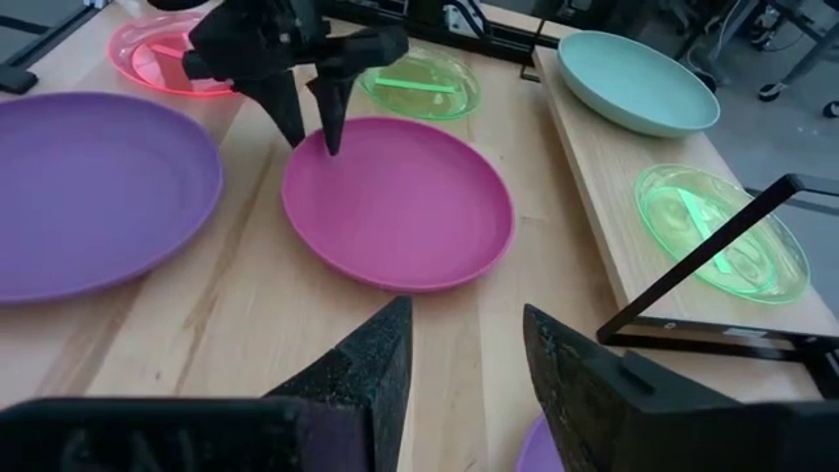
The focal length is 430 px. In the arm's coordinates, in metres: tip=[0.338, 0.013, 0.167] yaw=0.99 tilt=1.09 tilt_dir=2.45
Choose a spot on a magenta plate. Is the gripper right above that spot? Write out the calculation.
Magenta plate: at (400, 205)
Going straight down, the gripper lands: below the image
Error right in the image ≈ 0.005 m
Error up in the image ≈ 0.207 m
Image right, in the arm's axes = (cos(yaw), sin(yaw)) = (cos(0.99), sin(0.99)) = (0.549, 0.836)
Image up, in the arm's axes = (-sin(yaw), cos(yaw)) = (-0.836, 0.549)
Move = error right * image right + error up * image up = 0.005 * (0.549, 0.836) + 0.207 * (-0.836, 0.549) = (-0.170, 0.118) m
Goal = tip + move = (0.338, 0.013) + (-0.170, 0.118) = (0.168, 0.131) m
Distance to move = sqrt((-0.170)^2 + 0.118^2) = 0.207 m
Lined up (within 0.02 m)? 0.207 >= 0.02, so no
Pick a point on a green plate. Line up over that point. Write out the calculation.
Green plate: at (688, 201)
Going straight down, the gripper lands: below the image
Error right in the image ≈ 0.274 m
Error up in the image ≈ 0.233 m
Image right, in the arm's axes = (cos(yaw), sin(yaw)) = (cos(0.99), sin(0.99)) = (0.549, 0.836)
Image up, in the arm's axes = (-sin(yaw), cos(yaw)) = (-0.836, 0.549)
Move = error right * image right + error up * image up = 0.274 * (0.549, 0.836) + 0.233 * (-0.836, 0.549) = (-0.044, 0.357) m
Goal = tip + move = (0.338, 0.013) + (-0.044, 0.357) = (0.294, 0.370) m
Distance to move = sqrt((-0.044)^2 + 0.357^2) = 0.360 m
Lined up to begin with (within 0.02 m)? 0.360 >= 0.02, so no
